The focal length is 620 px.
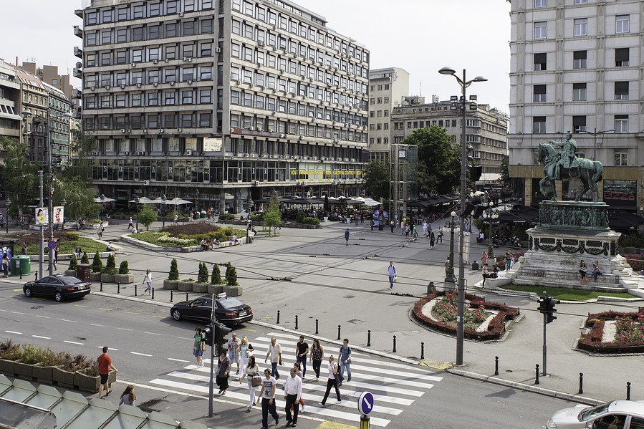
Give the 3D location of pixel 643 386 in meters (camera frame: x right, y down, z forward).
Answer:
(10.06, 5.37, 19.24)

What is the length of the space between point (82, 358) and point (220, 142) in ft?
202

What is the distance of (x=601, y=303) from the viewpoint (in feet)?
101

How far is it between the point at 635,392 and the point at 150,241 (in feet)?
137

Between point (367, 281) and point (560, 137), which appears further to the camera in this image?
point (560, 137)

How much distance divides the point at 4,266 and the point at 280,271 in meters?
17.1

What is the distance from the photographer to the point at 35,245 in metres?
47.0

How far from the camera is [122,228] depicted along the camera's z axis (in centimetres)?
6613

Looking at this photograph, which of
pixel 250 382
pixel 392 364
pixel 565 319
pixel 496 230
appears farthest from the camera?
pixel 496 230

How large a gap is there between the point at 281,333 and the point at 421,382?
305 inches

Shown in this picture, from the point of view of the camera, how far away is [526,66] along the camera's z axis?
205 feet

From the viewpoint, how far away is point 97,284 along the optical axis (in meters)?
36.3

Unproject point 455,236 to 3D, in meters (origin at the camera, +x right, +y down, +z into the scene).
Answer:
(13.01, 2.15, 59.94)

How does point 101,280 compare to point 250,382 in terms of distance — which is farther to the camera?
point 101,280

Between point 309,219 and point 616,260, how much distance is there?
37.1 meters

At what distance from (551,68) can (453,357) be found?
4740cm

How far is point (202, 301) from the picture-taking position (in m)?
27.0

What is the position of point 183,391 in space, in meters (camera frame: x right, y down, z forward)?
(-4.10, 5.25, 18.67)

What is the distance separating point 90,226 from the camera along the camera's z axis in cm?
6577

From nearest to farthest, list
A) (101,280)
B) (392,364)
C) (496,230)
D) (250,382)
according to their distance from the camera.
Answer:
(250,382) < (392,364) < (101,280) < (496,230)

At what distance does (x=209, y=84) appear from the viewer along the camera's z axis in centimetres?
7923

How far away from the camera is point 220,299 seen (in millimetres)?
26716

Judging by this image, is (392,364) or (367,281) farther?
(367,281)
